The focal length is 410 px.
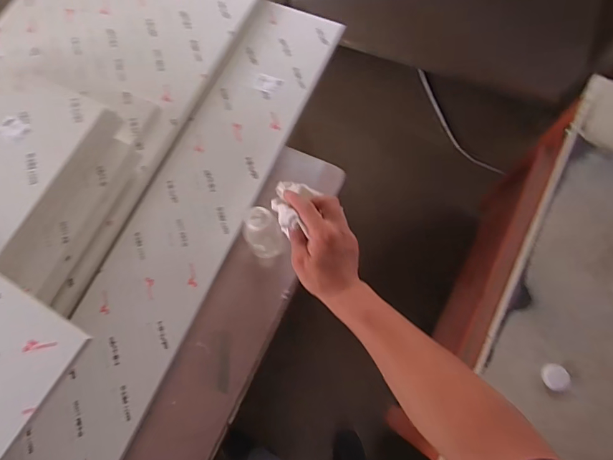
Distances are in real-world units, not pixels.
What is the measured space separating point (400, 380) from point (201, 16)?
2.583ft

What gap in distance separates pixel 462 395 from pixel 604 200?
66.2 cm

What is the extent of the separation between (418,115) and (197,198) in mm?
1281

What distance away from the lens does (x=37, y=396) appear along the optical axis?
0.499 meters

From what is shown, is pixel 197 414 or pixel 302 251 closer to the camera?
pixel 302 251

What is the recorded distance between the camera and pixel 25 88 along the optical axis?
0.664 m

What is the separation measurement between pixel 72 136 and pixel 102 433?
0.468 m

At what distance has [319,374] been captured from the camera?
132.5cm

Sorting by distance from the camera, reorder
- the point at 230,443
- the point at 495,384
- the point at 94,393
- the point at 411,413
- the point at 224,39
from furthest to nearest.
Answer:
1. the point at 230,443
2. the point at 224,39
3. the point at 495,384
4. the point at 94,393
5. the point at 411,413

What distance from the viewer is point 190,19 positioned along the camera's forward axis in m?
0.841

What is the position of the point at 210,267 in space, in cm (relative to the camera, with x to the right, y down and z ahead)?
(-17.1, 6.6, 71.9)

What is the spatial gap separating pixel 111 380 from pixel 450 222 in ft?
4.851

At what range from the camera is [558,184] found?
853 mm

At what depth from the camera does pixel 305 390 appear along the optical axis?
4.316ft

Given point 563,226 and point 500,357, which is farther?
point 563,226

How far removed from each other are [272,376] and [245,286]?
67.8cm

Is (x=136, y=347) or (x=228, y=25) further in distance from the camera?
(x=228, y=25)

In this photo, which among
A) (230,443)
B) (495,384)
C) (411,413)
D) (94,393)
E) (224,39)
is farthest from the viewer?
(230,443)

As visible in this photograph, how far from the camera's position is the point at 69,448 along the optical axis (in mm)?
619

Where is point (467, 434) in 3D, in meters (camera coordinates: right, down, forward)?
(0.153, 0.194, 0.393)

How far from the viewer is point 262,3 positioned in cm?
87.4

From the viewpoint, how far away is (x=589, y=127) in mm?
944

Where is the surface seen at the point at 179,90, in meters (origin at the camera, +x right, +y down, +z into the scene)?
(-0.247, -0.269, 0.787)
